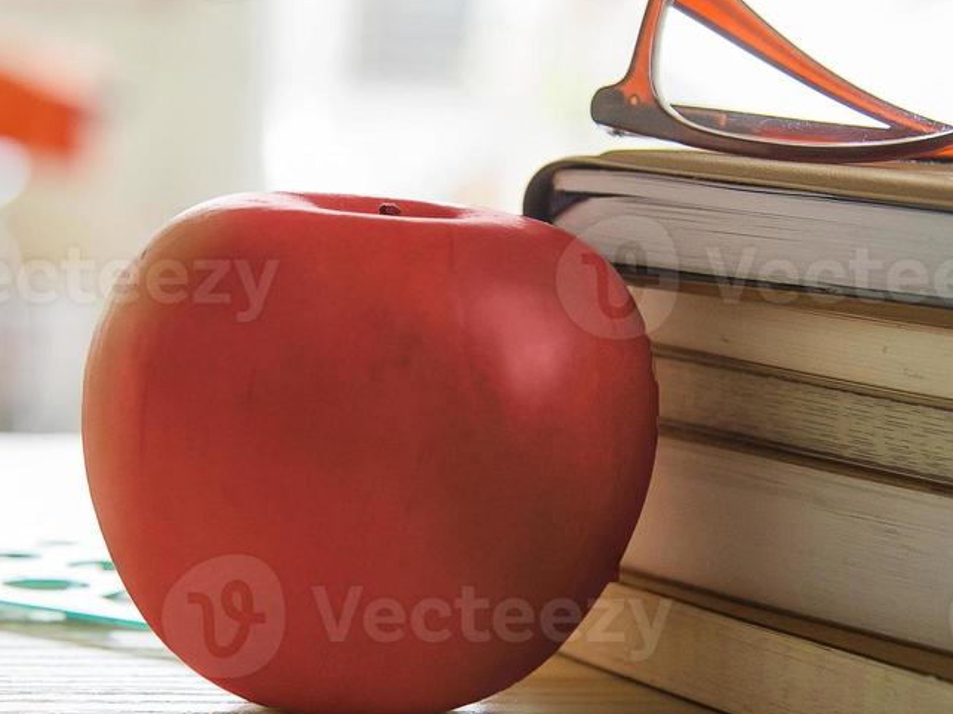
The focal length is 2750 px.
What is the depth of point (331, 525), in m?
0.342
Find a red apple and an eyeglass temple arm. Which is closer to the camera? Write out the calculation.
Red apple: pixel (368, 446), depth ≈ 34.0 cm
Eyeglass temple arm: pixel (775, 49), depth ≈ 42.6 cm
Comparison: 34.0 < 42.6
Closer: red apple
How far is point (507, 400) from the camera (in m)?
0.342
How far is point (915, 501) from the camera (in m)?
0.348
